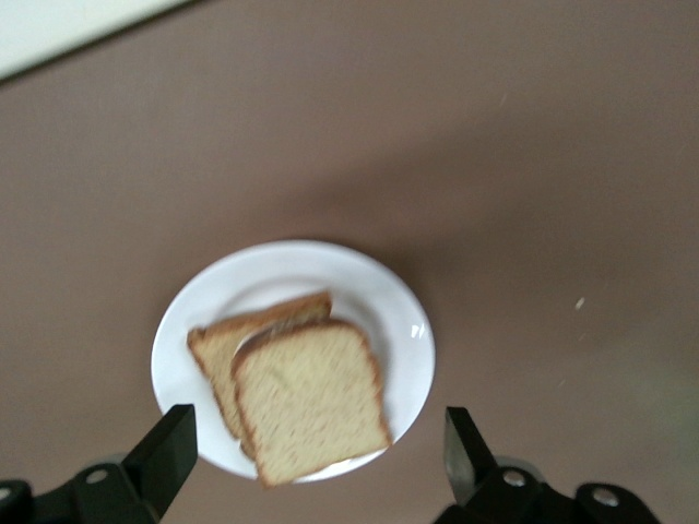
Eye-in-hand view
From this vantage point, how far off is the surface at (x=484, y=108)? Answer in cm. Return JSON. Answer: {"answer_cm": 31.7}
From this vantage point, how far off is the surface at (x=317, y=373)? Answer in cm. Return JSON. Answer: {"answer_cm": 30.4}
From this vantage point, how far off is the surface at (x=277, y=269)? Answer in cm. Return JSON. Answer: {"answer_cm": 31.6}
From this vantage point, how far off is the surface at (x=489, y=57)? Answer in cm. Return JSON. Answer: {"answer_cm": 30.5}
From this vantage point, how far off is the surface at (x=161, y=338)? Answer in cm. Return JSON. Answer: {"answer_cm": 31.3}
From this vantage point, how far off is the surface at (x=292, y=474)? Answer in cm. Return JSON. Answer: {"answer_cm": 32.6}
